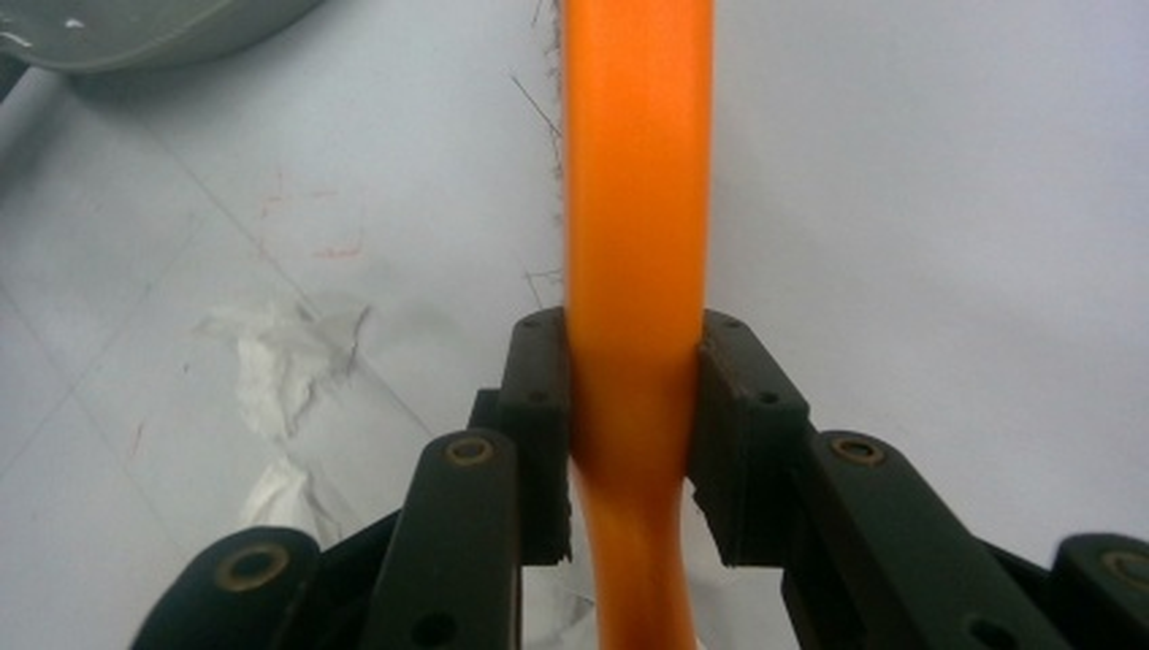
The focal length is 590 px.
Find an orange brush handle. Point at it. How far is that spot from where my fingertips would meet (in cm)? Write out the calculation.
Where the fingertips would meet: pixel (620, 358), depth ≈ 11.2 cm
Orange brush handle: pixel (635, 41), depth ≈ 8.1 cm
Ahead = object depth − fingertip depth = 8.1 − 11.2 = -3.1 cm
Right of the fingertips ≈ 0.0 cm
Down from the fingertips ≈ -4.5 cm
Straight-line distance = √(ahead² + right² + down²) = √((-3.1)² + 0.0² + (-4.5)²) = 5.5 cm
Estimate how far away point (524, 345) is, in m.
0.092
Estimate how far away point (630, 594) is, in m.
0.096
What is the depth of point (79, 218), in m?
0.238
